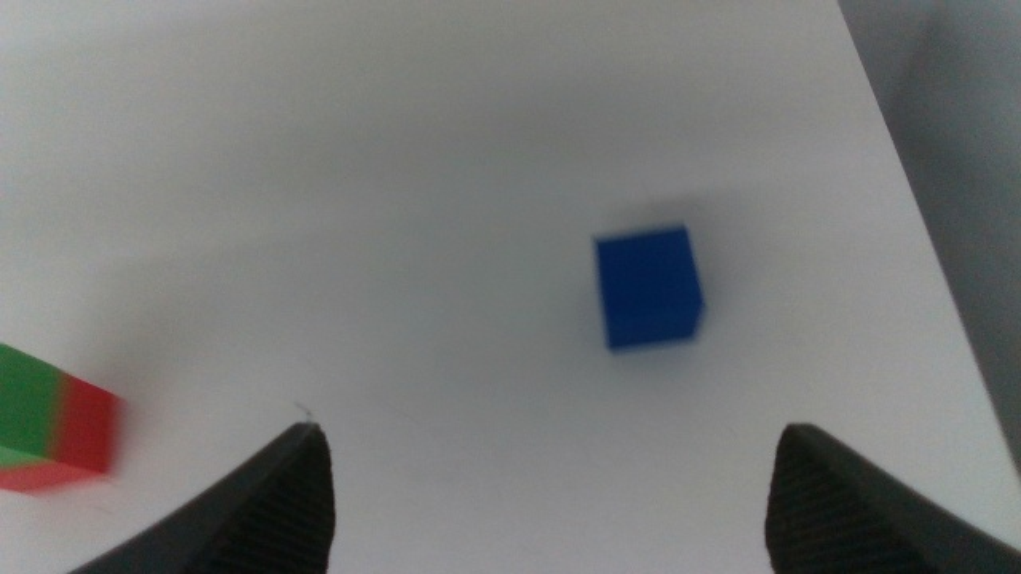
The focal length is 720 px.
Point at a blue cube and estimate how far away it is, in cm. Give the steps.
Location: (650, 289)
Endpoints: (602, 295), (697, 280)
Span in the image = √((697 − 602)² + (295 − 280)²) = 96 px
True span ≈ 4.7 cm
Distance = focal length × true span / span in the image = 720 × 4.7 / 96 = 35.2 cm
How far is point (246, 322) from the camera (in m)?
0.438
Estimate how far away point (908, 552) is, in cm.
8.0
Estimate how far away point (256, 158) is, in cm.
48.9
